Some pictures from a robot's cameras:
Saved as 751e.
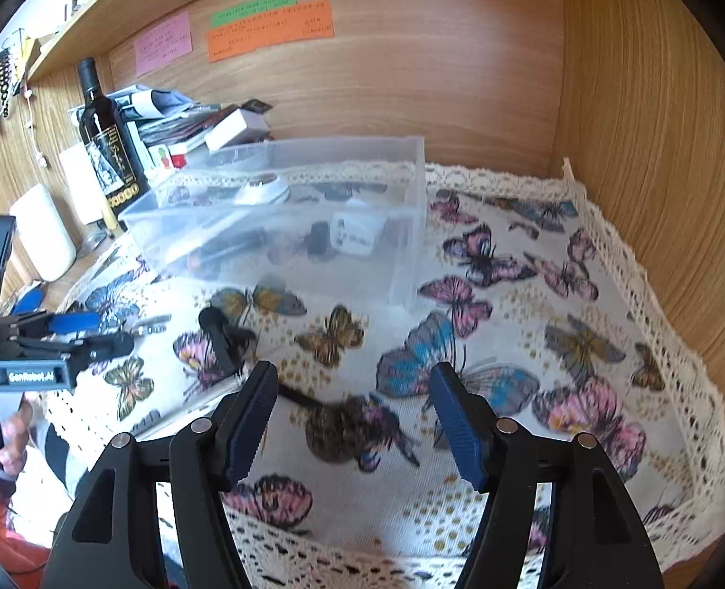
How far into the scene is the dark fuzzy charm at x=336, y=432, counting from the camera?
138 millimetres.

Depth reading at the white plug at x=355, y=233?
164 millimetres.

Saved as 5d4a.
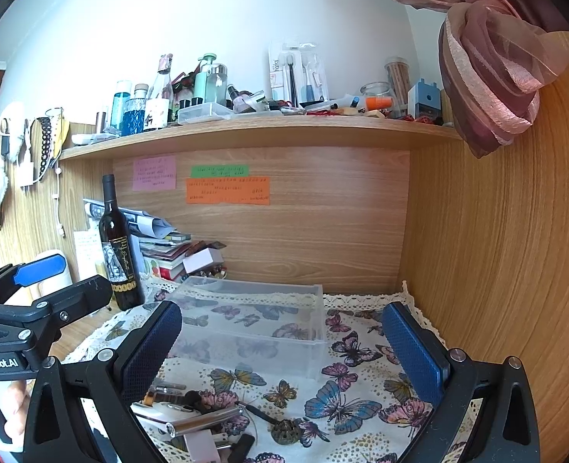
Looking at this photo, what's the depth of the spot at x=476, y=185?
231 millimetres.

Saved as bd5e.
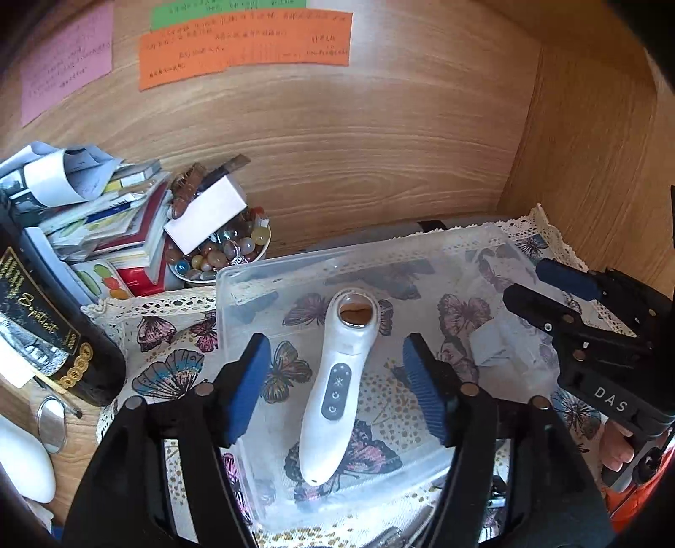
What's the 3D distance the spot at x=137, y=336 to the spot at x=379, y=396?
217 millimetres.

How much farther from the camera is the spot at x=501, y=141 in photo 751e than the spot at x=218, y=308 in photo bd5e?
198 millimetres.

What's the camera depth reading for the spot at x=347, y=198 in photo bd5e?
315 millimetres.

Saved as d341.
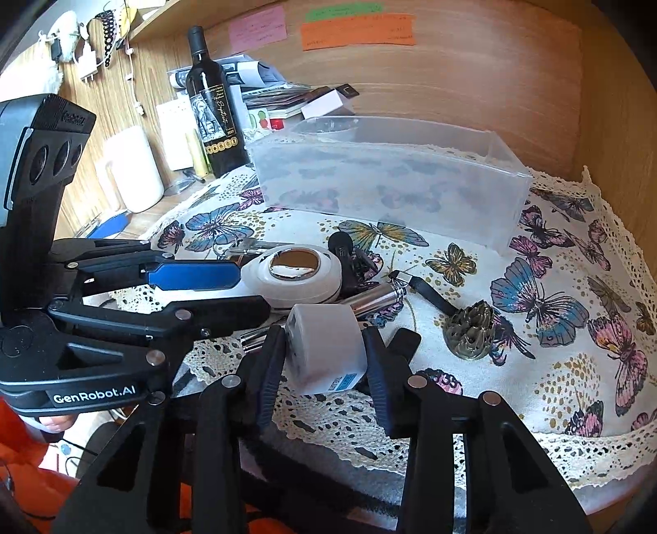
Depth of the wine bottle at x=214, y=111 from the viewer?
311 millimetres.

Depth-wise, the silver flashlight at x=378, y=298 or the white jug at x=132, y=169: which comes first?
The silver flashlight.

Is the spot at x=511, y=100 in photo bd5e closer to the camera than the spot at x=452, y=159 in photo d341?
No.

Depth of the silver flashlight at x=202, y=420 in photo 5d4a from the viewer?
173 millimetres.

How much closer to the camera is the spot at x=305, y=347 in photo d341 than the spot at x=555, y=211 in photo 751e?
177 millimetres.

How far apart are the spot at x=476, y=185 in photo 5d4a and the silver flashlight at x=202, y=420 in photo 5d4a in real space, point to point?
421 millimetres.

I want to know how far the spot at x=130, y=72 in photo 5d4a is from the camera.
467 millimetres.

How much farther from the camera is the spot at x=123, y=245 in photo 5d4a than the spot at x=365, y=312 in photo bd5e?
207 millimetres.

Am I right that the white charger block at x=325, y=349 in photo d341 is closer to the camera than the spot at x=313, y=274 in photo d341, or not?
Yes.

